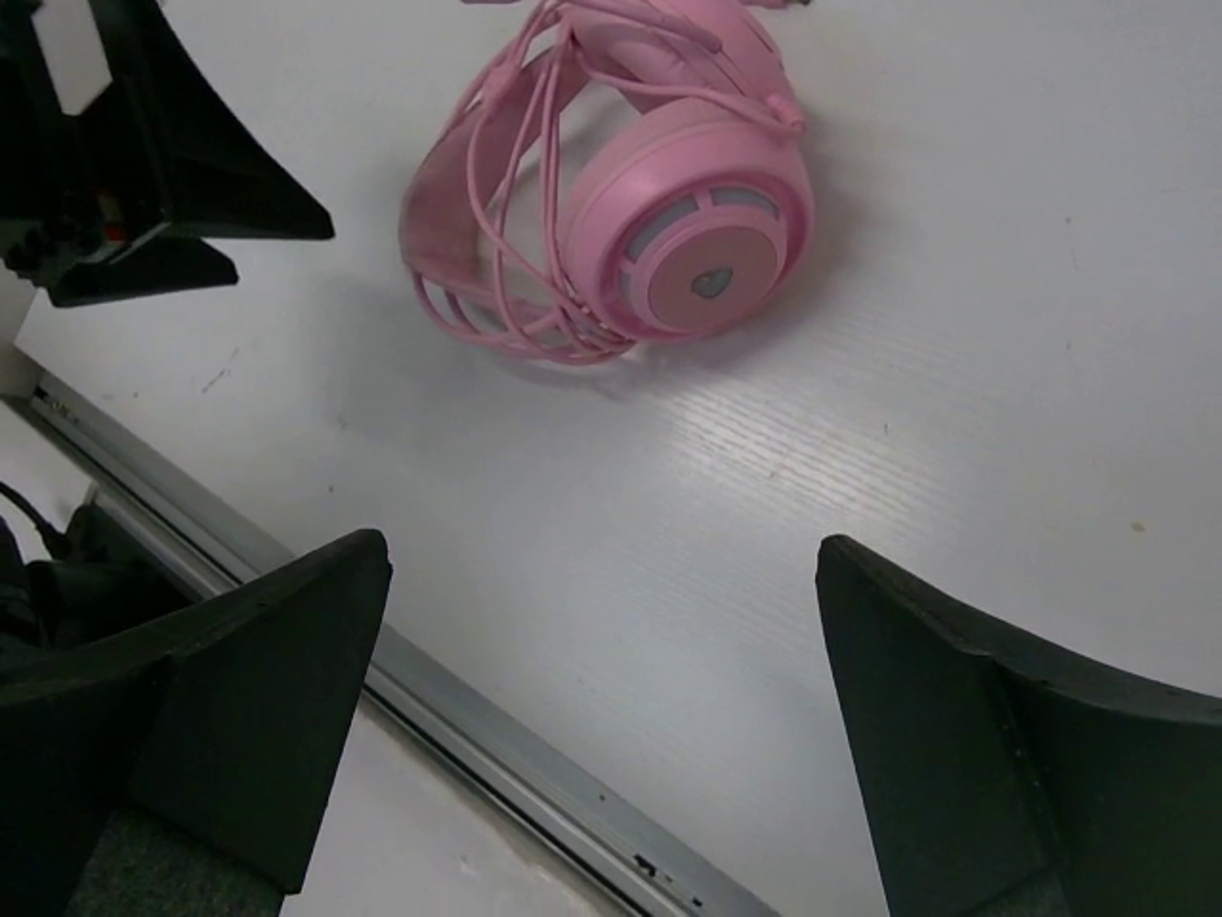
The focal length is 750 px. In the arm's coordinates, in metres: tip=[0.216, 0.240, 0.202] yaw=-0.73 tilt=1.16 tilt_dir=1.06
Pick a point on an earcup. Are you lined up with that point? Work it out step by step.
Earcup: at (684, 220)
Going straight down, the gripper lands at: (818, 593)
Error right in the picture ≈ -0.020 m
Error up in the picture ≈ 0.129 m
Picture right, in the arm's axes = (cos(yaw), sin(yaw)) = (cos(-0.73), sin(-0.73)) = (0.745, -0.667)
Picture up, in the arm's axes = (-sin(yaw), cos(yaw)) = (0.667, 0.745)
Move = error right * picture right + error up * picture up = -0.020 * (0.745, -0.667) + 0.129 * (0.667, 0.745) = (0.071, 0.109) m
Target = tip + move = (0.216, 0.240) + (0.071, 0.109) = (0.287, 0.349) m
Length of the move = sqrt(0.071^2 + 0.109^2) = 0.130 m
Lined up (within 0.02 m)? 0.130 >= 0.02, so no
